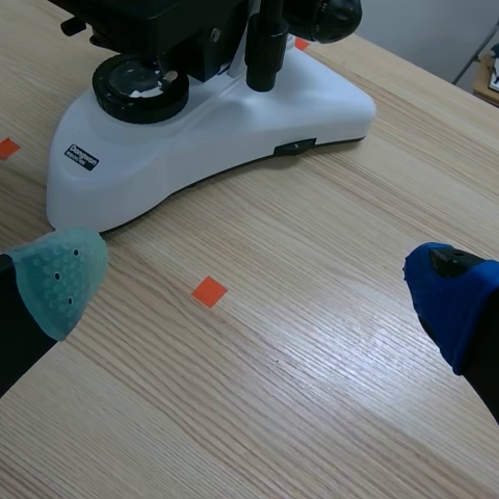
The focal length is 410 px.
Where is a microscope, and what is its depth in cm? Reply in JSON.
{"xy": [209, 90], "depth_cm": 30.7}
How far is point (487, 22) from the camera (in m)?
1.18
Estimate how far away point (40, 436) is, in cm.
24.0
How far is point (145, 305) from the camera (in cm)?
29.0
